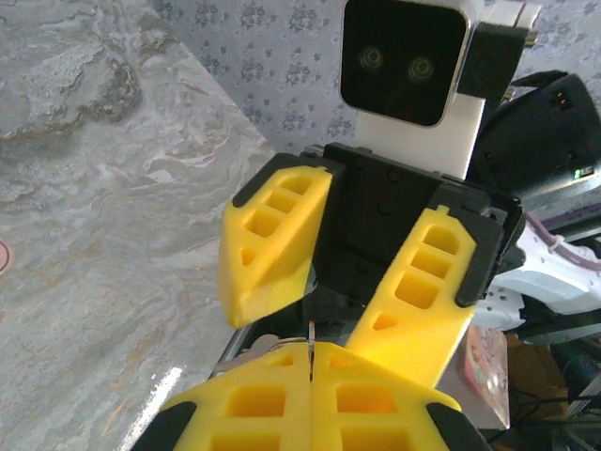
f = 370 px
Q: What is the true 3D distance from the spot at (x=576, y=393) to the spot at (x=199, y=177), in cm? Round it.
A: Close to 310 cm.
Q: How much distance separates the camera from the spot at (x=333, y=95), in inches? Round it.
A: Looks like 25 in.
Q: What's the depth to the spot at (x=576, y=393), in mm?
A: The spot at (x=576, y=393) sits about 2521 mm away.
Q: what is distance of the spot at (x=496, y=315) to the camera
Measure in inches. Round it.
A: It's roughly 17 in from the lens.
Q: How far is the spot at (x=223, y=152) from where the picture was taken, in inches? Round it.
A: The spot at (x=223, y=152) sits about 23 in away.
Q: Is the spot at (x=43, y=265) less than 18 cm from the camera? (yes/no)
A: No
